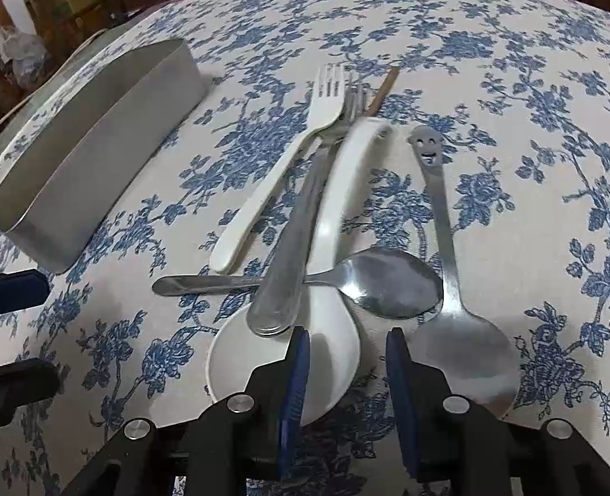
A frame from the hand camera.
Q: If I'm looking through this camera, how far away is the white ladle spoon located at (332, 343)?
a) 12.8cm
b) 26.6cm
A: a
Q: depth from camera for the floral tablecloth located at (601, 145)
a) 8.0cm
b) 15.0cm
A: b
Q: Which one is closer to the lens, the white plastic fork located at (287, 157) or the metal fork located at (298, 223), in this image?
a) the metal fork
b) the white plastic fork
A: a
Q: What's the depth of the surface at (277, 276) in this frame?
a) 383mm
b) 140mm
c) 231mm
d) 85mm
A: b
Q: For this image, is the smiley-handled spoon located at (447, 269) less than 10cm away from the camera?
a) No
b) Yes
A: a
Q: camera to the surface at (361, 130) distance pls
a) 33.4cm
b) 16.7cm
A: b
